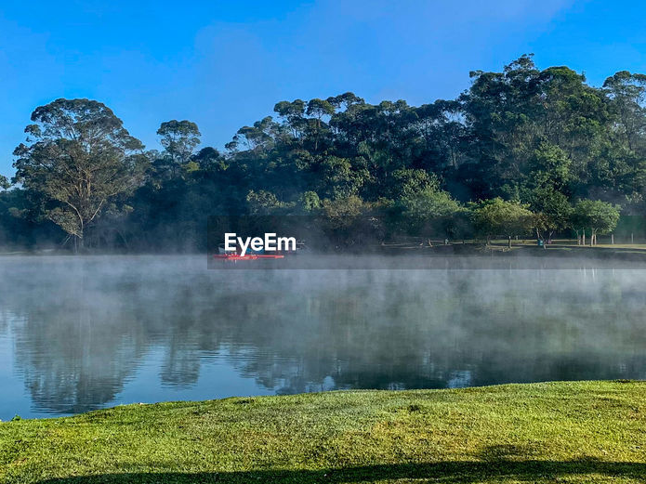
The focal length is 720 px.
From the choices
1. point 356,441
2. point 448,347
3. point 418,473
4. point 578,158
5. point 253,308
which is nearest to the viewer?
point 418,473

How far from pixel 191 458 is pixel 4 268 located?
50002 millimetres

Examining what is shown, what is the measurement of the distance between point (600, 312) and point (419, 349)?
7.58m

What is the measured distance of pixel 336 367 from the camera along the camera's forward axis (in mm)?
12927

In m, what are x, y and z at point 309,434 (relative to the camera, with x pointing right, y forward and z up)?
(-0.12, 6.57, -1.75)

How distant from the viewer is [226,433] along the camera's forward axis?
22.3ft

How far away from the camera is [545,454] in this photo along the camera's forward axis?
552 centimetres

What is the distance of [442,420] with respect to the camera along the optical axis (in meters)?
6.82

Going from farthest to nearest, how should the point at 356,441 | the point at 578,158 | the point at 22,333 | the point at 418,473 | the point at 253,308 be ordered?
the point at 578,158 > the point at 253,308 > the point at 22,333 > the point at 356,441 > the point at 418,473

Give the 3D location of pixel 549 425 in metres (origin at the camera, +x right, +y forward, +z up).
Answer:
(2.08, 6.43, -1.68)

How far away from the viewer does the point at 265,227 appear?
68.5 metres

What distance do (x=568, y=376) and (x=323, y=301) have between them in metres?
14.2

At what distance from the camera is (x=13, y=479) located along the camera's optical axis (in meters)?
5.77

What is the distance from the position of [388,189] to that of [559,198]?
2090 cm

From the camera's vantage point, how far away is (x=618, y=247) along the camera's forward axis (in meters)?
44.3

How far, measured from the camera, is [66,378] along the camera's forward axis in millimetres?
12706

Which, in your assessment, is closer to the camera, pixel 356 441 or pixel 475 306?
pixel 356 441

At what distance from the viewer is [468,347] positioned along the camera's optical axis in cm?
1426

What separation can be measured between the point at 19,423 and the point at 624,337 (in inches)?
466

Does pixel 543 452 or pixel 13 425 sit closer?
pixel 543 452

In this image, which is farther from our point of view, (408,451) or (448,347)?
(448,347)

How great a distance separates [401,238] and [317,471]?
185ft

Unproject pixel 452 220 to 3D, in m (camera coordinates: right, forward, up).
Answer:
(10.40, 57.06, 1.72)
